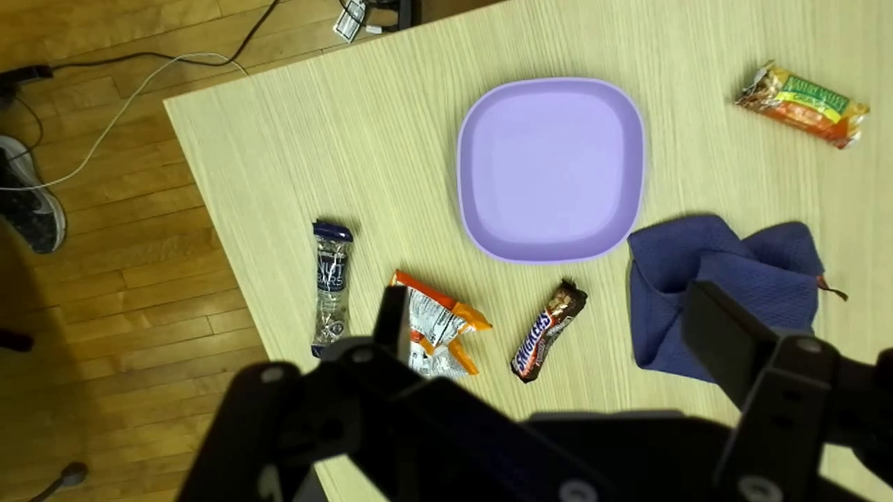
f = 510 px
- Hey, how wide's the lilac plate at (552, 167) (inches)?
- 7.3 inches
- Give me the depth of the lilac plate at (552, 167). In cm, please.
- Around 53.1 centimeters.
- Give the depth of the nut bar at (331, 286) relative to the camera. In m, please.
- It's 0.556 meters away.
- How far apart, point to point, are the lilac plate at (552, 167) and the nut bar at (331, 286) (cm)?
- Just about 26.8 centimeters.
